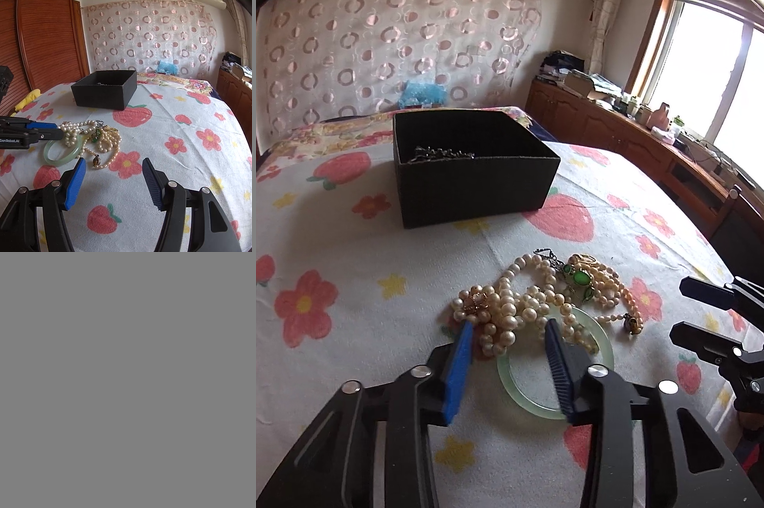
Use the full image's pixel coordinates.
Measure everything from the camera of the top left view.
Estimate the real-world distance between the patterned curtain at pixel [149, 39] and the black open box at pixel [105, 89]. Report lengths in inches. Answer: 77.7
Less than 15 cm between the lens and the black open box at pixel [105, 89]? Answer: No
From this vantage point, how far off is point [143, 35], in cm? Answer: 154.9
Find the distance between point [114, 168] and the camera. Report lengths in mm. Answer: 147
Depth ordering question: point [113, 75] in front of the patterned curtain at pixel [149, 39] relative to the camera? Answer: Yes
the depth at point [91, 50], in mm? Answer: 1925
